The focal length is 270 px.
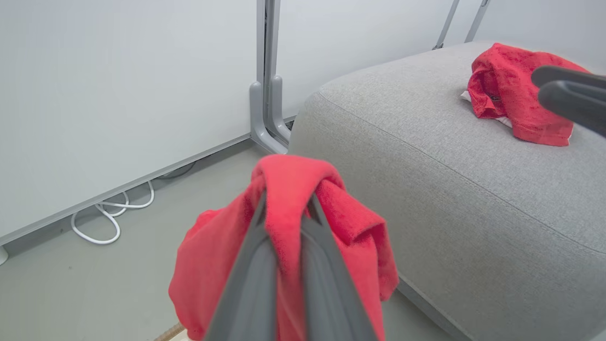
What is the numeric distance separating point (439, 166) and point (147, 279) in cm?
59.2

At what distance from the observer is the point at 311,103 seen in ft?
1.76

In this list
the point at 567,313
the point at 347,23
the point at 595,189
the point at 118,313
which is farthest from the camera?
the point at 347,23

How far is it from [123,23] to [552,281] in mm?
749

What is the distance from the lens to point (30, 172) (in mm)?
478

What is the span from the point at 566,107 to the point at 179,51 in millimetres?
629

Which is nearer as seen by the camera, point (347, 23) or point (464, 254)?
point (464, 254)

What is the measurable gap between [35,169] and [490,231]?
77.0 centimetres

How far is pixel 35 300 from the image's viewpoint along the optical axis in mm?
486

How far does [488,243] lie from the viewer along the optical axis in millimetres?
341

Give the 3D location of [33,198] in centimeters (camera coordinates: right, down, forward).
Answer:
(-54.3, 5.8, 50.3)

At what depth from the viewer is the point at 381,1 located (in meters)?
0.92

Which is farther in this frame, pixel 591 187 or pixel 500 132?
pixel 500 132

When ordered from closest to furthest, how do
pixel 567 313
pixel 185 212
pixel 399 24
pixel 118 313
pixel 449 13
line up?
pixel 567 313
pixel 118 313
pixel 185 212
pixel 399 24
pixel 449 13

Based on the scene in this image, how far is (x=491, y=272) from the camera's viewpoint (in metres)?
0.34

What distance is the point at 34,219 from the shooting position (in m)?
0.52

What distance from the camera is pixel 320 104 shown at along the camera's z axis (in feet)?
1.70

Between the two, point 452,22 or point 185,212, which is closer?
point 185,212

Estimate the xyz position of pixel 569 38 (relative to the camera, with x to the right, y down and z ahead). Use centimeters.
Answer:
(102.8, -50.8, 99.0)

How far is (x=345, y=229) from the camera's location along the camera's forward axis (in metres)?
0.09

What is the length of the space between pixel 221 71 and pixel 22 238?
61.6cm

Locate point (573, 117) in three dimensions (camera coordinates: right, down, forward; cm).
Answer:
(12.9, -2.5, 12.4)

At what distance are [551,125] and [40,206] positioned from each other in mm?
918
